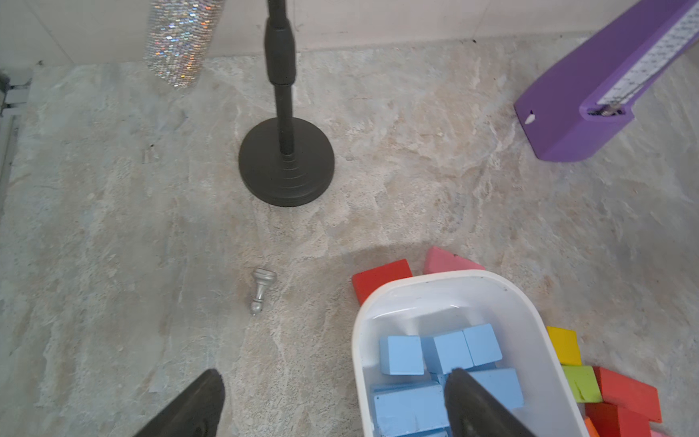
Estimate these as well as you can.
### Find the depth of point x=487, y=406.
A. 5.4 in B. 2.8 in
B

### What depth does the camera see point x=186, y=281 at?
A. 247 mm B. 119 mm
A

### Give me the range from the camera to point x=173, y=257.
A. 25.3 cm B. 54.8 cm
A

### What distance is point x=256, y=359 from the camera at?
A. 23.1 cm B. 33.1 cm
A

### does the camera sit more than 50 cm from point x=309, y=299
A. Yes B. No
B

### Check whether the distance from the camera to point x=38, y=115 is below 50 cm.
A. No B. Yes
B

